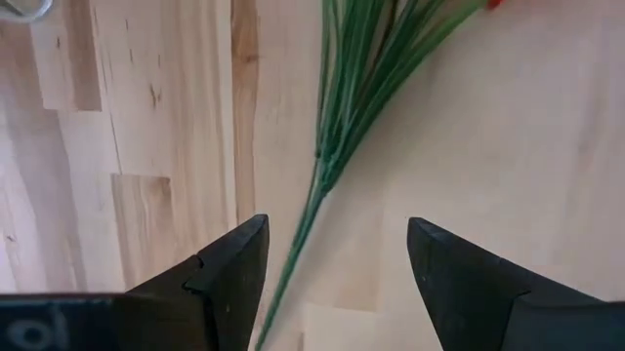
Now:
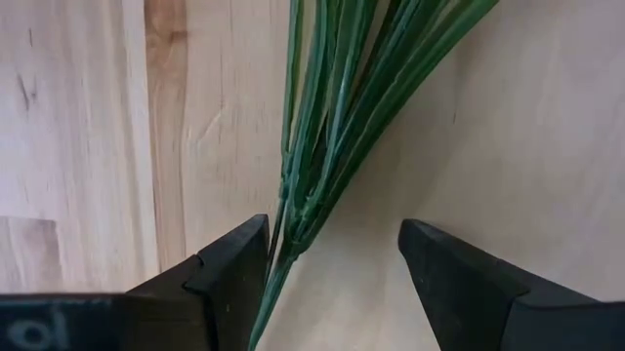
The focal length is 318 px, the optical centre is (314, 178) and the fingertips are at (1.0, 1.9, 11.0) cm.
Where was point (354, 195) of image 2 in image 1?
[362, 156]
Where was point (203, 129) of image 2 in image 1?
[267, 116]
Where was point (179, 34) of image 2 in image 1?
[253, 57]
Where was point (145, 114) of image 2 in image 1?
[230, 107]
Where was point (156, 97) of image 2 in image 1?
[238, 96]
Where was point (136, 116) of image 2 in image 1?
[224, 108]
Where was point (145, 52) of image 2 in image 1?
[233, 70]
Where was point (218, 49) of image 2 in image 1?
[276, 70]
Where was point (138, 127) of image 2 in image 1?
[227, 114]
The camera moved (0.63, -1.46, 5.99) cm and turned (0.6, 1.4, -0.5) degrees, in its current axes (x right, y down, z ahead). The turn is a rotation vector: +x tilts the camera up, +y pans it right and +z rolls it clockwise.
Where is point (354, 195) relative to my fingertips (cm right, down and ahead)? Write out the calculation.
In image 1: (362, 156)
Lens distortion: small
Corrected for the turn = (362, 156) rotated by (-0.6, -1.4, 0.5) degrees = (354, 160)
Shift in y = 160 - 195 = -35 px
Pixels from centre = 160 - 178 = -18 px
Depth = (focal length · move down - pixels from centre · move ahead) / shift = (318 · (-1.46) - (-18) · 5.99) / (-35) = (-464.28 - (-107.82)) / (-35) = -356.46 / (-35) = 10.2 cm
Right of the camera = (x - centre x) · depth / focal length = (354 - 314) · 10.2 / 318 = 1.3 cm
Down from the camera = (y - centre y) · depth / focal length = (195 - 178) · 10.2 / 318 = 0.5 cm
Offset = (right, down, depth) - fingertips = (1.3, 0.5, 10.2) - (1.0, 1.9, 11.0) = (0.3, -1.4, -0.8) cm
If I closed now, would that point be between the fingertips? maybe
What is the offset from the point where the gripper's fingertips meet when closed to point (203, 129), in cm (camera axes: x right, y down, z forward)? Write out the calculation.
In image 1: (267, 116)
Lens distortion: small
Corrected for the turn = (267, 116) rotated by (-0.6, -1.4, 0.5) degrees = (260, 119)
Shift in x = 260 - 203 = 57 px
Pixels from centre = 260 - 314 = -54 px
Depth = (focal length · move right - pixels from centre · move ahead) / shift = (318 · 0.63 - (-54) · 5.99) / 57 = (200.34 - (-323.46)) / 57 = 523.8 / 57 = 9.2 cm
Right of the camera = (x - centre x) · depth / focal length = (203 - 314) · 9.2 / 318 = -3.2 cm
Down from the camera = (y - centre y) · depth / focal length = (129 - 178) · 9.2 / 318 = -1.4 cm
Offset = (right, down, depth) - fingertips = (-3.2, -1.4, 9.2) - (1.0, 1.9, 11.0) = (-4.2, -3.3, -1.8) cm
If I closed now, would that point be between the fingertips? no
